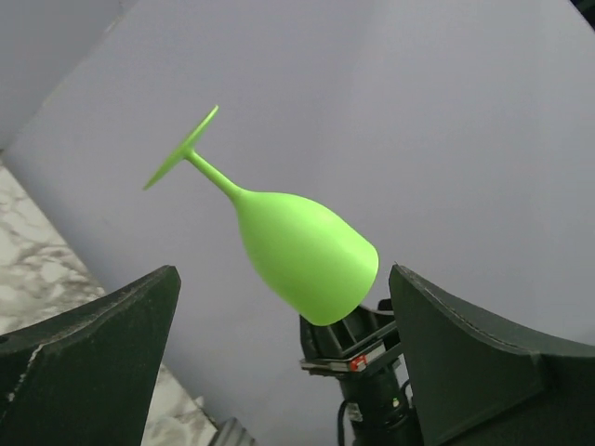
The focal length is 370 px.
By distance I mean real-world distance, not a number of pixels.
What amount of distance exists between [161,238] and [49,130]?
12.68 inches

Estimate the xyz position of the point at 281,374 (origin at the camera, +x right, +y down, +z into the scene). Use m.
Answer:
(-0.040, 0.303, 0.747)

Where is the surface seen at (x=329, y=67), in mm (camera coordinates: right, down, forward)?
(49, -271, 613)

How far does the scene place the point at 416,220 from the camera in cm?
63.1

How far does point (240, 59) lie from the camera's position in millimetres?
642

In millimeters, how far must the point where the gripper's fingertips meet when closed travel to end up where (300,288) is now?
119

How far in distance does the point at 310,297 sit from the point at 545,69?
55.7 cm

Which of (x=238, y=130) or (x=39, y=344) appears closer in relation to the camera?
(x=39, y=344)

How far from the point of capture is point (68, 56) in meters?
0.67

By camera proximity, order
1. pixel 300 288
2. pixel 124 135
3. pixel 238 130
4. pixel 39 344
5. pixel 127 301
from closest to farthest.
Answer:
pixel 39 344 → pixel 127 301 → pixel 300 288 → pixel 238 130 → pixel 124 135

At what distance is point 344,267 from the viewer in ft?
0.86

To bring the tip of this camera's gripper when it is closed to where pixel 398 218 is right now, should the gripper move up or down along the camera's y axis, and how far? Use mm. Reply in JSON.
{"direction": "up", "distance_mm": 34}

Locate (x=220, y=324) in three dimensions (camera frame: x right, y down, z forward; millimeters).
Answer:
(-164, 200, 749)

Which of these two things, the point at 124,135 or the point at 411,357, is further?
the point at 124,135

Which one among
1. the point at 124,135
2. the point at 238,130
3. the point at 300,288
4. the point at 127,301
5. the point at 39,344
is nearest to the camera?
the point at 39,344

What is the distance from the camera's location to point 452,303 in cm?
10.1

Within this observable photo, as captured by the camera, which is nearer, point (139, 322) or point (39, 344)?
point (39, 344)

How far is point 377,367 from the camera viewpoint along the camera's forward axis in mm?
318

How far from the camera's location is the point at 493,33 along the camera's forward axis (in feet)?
1.84

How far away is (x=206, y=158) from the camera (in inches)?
27.13

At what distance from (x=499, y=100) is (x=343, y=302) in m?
0.49

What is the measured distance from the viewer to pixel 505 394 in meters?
0.07

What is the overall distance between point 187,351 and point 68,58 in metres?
0.62

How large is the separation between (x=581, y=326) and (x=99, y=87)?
988 millimetres

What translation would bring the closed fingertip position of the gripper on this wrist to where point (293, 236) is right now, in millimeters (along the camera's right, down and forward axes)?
(2, -13, 106)

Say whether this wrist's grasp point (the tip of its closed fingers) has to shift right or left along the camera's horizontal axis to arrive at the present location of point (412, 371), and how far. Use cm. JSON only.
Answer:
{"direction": "right", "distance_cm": 4.4}

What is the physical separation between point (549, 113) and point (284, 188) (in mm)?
447
